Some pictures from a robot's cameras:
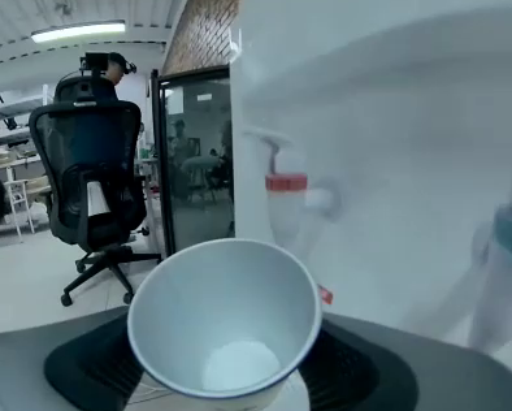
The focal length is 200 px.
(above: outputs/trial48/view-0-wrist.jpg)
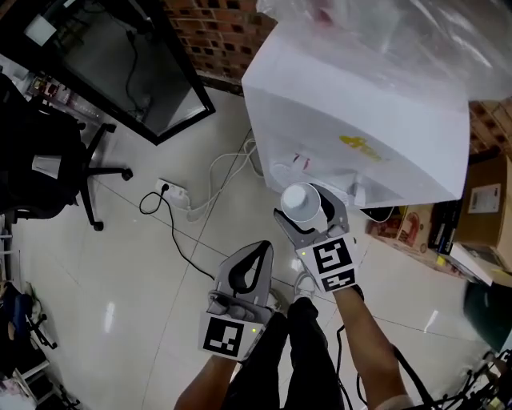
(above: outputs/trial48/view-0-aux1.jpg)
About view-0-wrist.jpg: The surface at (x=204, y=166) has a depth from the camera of 0.702m.
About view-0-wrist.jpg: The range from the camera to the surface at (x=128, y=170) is 0.846m.
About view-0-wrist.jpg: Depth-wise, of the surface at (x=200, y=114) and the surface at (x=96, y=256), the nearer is the surface at (x=200, y=114).
